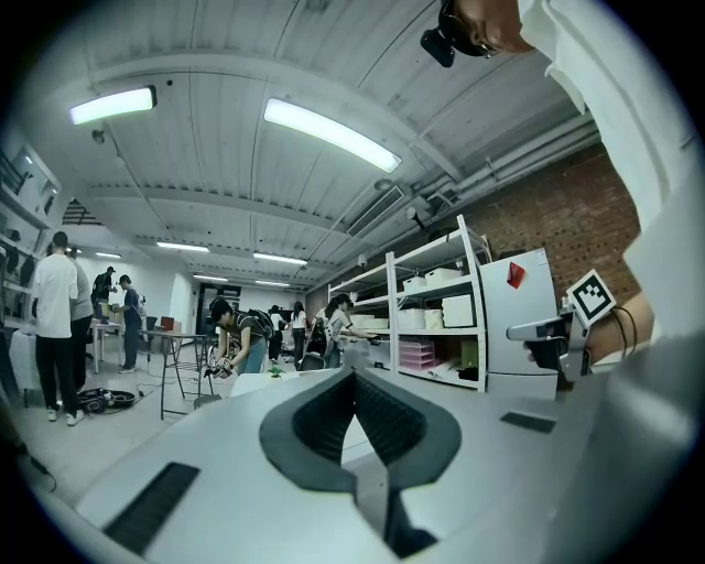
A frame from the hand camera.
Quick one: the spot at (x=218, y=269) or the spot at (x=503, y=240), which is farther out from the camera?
Of the two, the spot at (x=503, y=240) and the spot at (x=218, y=269), the farther is the spot at (x=218, y=269).
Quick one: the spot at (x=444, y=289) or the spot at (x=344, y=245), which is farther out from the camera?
Of the two, the spot at (x=344, y=245) and the spot at (x=444, y=289), the farther is the spot at (x=344, y=245).
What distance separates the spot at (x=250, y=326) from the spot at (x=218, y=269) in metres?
The distance from the spot at (x=250, y=326) to the spot at (x=218, y=269) is 4.68 metres.
